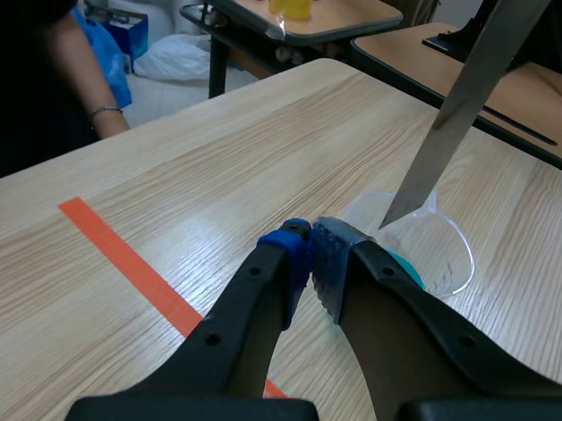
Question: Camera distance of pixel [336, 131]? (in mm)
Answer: 496

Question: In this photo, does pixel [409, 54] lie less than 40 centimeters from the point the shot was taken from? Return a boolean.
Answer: False

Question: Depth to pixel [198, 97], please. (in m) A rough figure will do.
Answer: 2.08

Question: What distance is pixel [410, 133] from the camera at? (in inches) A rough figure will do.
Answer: 21

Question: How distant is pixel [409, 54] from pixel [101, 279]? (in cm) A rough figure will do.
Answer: 82

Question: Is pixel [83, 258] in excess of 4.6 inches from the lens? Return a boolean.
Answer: True

